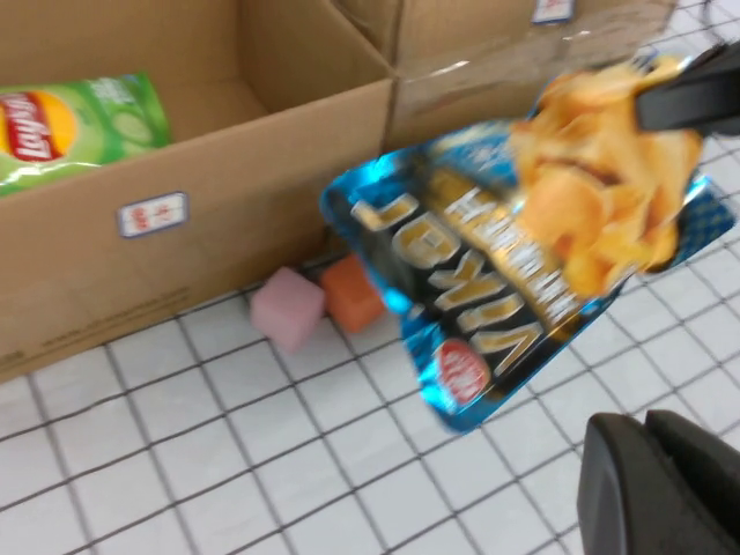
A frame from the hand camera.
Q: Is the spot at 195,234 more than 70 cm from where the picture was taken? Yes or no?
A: No
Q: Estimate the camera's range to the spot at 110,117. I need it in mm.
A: Depth: 483 mm.
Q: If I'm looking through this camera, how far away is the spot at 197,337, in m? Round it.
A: 0.48 m.
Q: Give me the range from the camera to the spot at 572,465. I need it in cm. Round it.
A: About 45 cm.
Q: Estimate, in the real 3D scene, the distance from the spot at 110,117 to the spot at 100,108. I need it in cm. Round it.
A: Estimated: 1 cm.
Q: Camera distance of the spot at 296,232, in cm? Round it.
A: Close to 49 cm.
